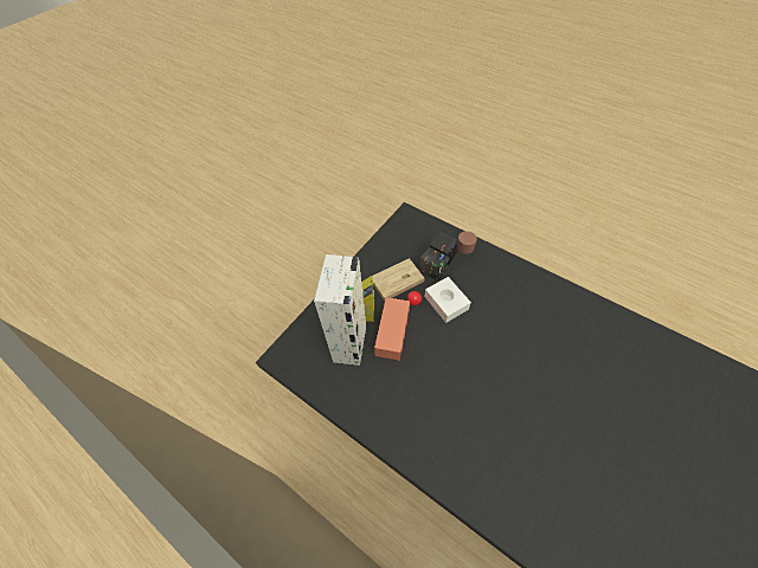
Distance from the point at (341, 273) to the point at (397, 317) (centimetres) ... 23
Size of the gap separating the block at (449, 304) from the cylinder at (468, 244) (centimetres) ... 10
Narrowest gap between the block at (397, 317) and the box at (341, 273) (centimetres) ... 3
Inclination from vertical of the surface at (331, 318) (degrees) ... 0
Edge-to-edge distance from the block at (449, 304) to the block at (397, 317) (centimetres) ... 5
